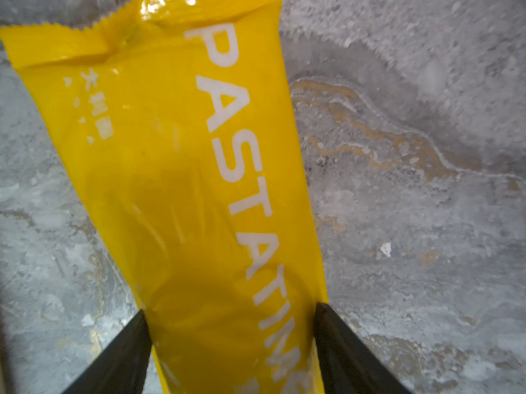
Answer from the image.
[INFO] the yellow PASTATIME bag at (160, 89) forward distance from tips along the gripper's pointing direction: 1.6 centimeters.
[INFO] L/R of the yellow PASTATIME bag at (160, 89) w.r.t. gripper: Left.
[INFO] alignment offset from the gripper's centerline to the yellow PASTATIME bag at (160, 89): 2.1 centimeters left, then 8.4 centimeters up.
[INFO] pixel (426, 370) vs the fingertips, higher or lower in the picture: Lower.
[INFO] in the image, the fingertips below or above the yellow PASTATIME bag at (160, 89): Below.
